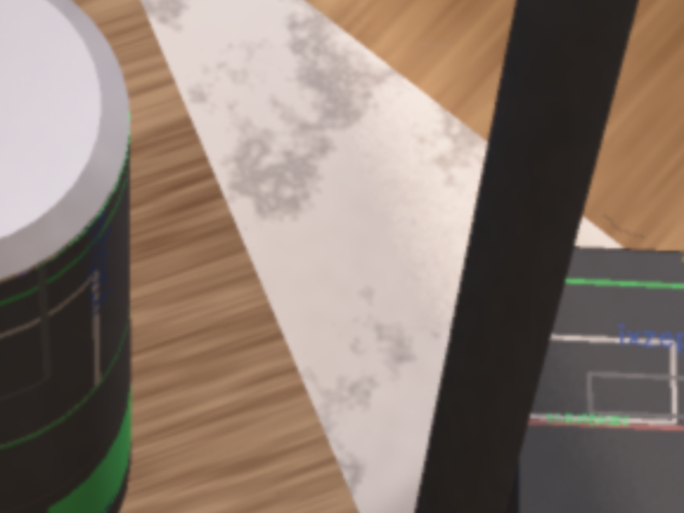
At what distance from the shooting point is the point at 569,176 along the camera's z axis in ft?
1.33

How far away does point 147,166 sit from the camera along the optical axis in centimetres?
62.2

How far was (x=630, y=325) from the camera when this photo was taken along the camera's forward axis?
1.793ft

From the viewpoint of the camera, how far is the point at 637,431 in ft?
1.77

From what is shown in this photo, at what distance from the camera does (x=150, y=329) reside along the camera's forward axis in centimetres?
60.8

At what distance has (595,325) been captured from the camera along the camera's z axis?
546mm

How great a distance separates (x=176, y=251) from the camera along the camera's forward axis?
615 millimetres
